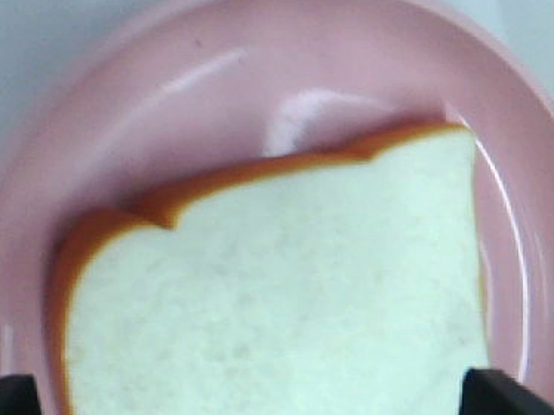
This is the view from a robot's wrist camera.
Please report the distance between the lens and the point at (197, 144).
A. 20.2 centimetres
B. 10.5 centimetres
A

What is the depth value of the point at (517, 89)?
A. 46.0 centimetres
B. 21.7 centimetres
B

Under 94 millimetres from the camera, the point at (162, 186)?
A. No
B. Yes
A

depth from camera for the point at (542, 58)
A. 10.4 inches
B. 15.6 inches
A

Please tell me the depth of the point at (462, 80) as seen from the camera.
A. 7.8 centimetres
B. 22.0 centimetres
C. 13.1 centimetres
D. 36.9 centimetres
B

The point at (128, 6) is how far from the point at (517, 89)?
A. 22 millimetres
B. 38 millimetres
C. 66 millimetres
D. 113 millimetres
D

